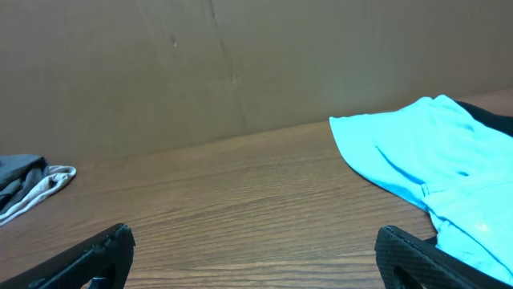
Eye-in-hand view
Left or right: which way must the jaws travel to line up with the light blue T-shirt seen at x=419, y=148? Right
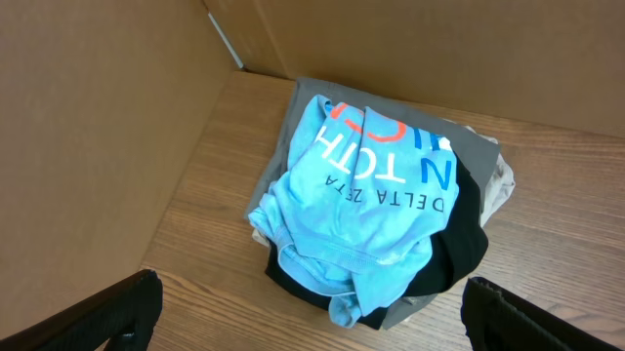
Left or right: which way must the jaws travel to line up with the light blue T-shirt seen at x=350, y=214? Right
